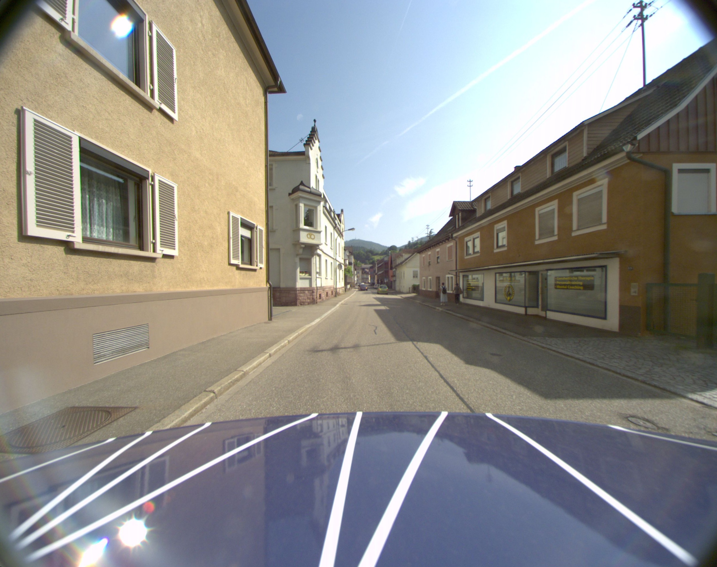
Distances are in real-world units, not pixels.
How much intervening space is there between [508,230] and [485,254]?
260 cm

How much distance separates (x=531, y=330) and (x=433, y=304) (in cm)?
1134

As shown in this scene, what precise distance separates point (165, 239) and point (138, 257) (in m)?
0.61

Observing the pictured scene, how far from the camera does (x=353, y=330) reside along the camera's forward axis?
930cm

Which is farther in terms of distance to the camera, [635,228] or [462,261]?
[462,261]

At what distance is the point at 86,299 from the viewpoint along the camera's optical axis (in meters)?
3.71

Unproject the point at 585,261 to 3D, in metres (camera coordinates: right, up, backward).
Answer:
(6.82, 0.74, -7.60)

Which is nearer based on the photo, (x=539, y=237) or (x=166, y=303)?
(x=166, y=303)

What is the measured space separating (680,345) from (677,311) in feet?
3.64

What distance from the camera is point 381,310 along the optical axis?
52.2 ft

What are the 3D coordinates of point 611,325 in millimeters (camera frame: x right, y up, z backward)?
(7703, -1210, -7715)

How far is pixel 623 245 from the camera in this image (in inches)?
289

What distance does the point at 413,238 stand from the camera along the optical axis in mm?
62450

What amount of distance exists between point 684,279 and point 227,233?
12774 millimetres

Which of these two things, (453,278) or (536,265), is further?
(453,278)

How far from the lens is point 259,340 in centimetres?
712

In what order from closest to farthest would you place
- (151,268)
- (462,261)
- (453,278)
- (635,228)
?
(151,268), (635,228), (462,261), (453,278)

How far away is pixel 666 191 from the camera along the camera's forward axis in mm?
6779

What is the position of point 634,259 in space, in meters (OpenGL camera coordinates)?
(7.71, 0.75, -7.05)

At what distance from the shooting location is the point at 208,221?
254 inches

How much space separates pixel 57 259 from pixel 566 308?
13.2 m

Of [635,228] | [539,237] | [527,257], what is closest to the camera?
[635,228]

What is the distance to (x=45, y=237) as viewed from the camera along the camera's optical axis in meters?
3.18
